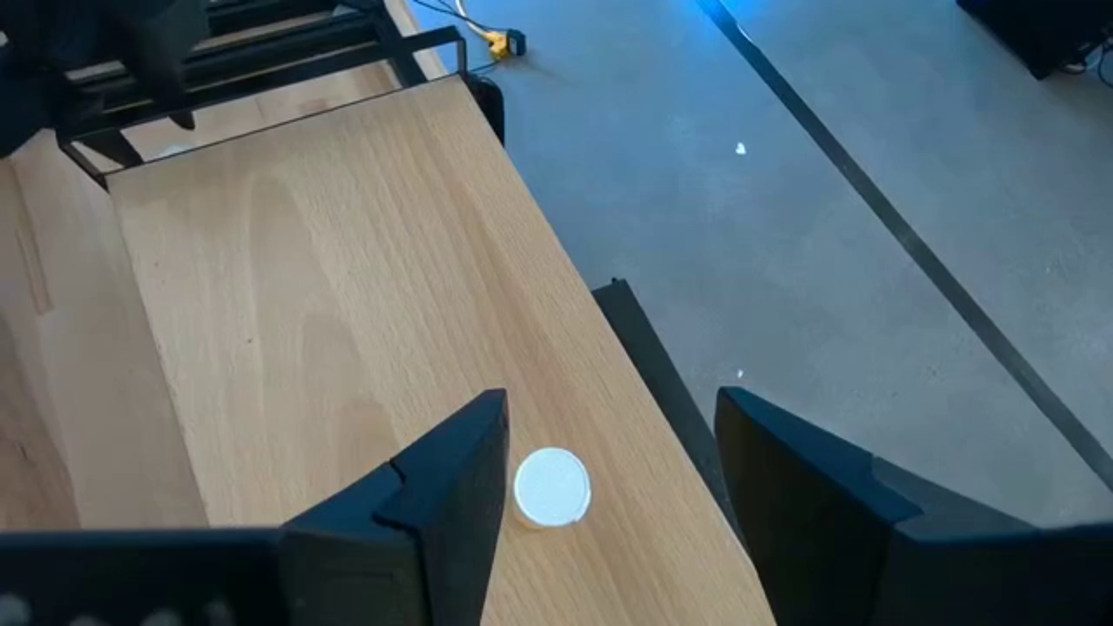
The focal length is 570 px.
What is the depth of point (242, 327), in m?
0.26
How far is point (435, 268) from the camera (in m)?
0.29
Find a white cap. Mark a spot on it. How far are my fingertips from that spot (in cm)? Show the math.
Where the fingertips would meet: at (622, 408), depth ≈ 10.9 cm
White cap: at (550, 479), depth ≈ 19.4 cm
Forward = object depth − fingertip depth = 19.4 − 10.9 = 8.5 cm
Right of the fingertips ≈ -1.7 cm
Down from the fingertips ≈ 3.9 cm
Total distance = √(forward² + right² + down²) = √(8.5² + (-1.7)² + 3.9²) = 9.5 cm
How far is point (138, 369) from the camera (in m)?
0.39
